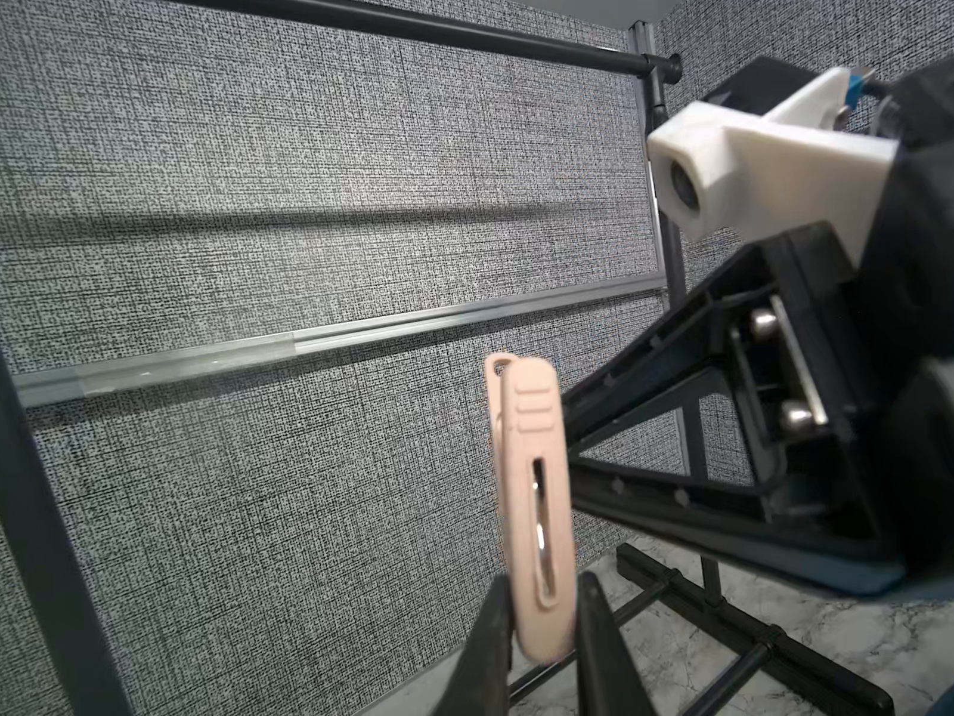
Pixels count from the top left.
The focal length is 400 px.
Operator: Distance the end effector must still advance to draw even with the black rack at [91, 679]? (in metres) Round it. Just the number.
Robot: 0.07
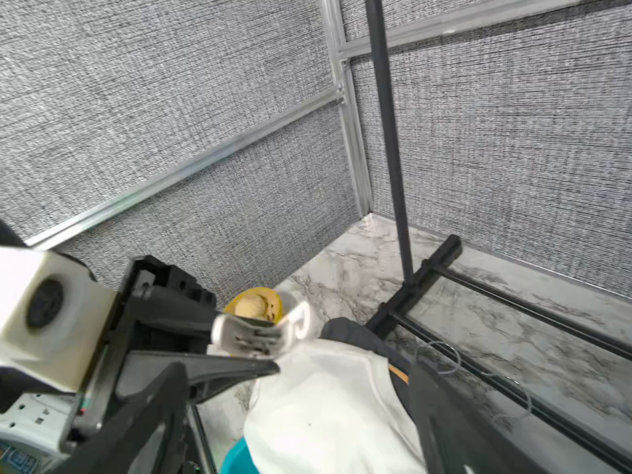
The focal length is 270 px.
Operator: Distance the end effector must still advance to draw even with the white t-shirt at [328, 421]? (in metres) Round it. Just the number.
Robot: 0.15
